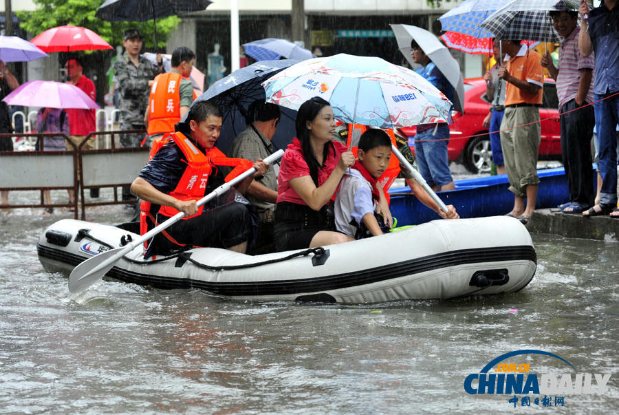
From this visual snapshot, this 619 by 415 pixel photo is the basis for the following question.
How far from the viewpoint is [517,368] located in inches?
288

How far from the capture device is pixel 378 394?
6746 millimetres

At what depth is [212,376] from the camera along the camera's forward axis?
7348mm

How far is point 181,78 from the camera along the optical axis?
17812 millimetres

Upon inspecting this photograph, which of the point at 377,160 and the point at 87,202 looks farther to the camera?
the point at 87,202

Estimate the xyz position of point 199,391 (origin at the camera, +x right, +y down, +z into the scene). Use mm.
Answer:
(-489, 816, 6898)

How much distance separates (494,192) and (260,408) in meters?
10.9

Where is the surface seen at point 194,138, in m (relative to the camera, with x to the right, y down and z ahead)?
(-0.85, -0.51, 11.50)

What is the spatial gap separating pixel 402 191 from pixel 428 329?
331 inches

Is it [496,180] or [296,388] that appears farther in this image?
[496,180]

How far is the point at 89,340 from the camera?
28.6ft

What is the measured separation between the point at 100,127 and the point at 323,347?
28627 mm

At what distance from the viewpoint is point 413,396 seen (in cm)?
669

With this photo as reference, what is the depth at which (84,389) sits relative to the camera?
7031mm

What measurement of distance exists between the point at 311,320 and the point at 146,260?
9.20ft

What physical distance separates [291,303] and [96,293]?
1680 mm

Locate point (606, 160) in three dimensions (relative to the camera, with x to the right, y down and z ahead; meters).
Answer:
(2.82, -0.44, 14.78)

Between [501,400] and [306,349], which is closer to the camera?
[501,400]

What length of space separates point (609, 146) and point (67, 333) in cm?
710

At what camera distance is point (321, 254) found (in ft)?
33.4

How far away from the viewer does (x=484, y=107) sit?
2673cm

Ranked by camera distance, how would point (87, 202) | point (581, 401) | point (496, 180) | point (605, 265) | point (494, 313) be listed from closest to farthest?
1. point (581, 401)
2. point (494, 313)
3. point (605, 265)
4. point (496, 180)
5. point (87, 202)

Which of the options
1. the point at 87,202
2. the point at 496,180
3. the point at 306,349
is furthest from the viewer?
the point at 87,202
